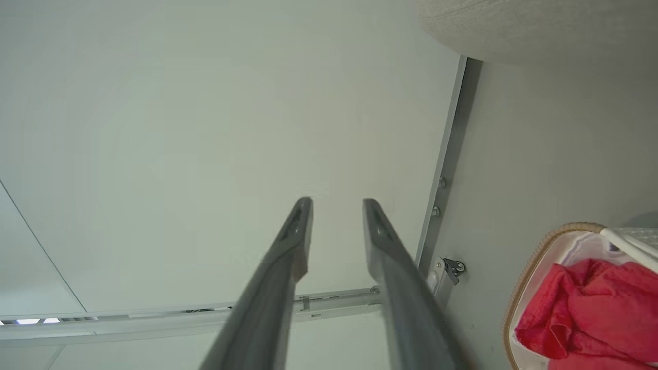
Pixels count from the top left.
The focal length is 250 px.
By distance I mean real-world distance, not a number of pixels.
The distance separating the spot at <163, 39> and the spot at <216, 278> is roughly 67.9 cm.
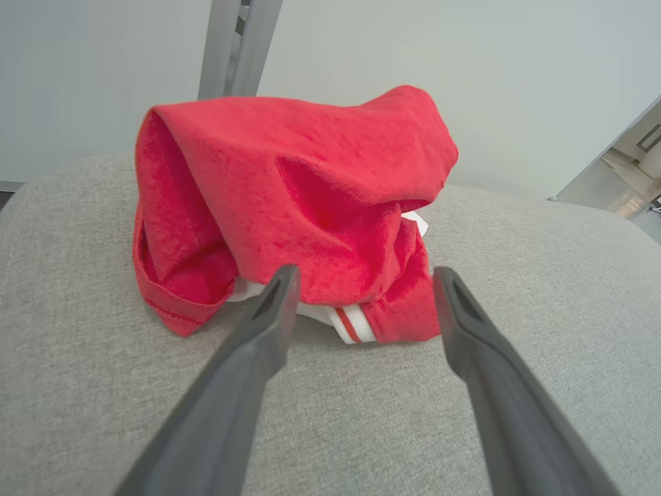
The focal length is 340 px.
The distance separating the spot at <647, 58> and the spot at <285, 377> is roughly 97.4 cm.
